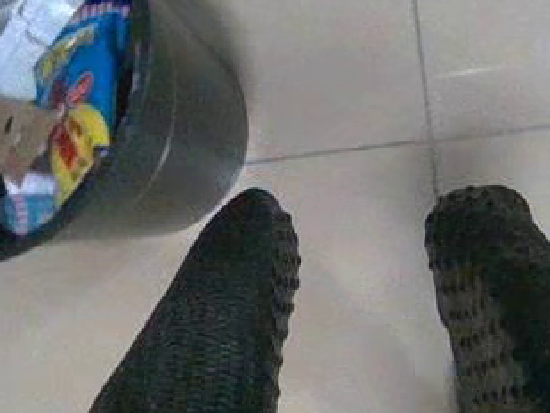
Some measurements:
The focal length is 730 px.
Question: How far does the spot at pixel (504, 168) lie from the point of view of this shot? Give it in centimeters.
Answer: I'd estimate 58.9cm.

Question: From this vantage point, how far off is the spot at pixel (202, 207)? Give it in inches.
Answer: It's roughly 23.9in from the lens.

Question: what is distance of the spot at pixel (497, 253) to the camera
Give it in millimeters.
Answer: Approximately 77mm.

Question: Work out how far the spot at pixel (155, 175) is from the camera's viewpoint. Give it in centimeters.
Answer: Its depth is about 48.4cm.

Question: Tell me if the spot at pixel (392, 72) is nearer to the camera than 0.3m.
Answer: No

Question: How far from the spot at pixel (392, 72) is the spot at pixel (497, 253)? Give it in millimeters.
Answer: I get 563mm.

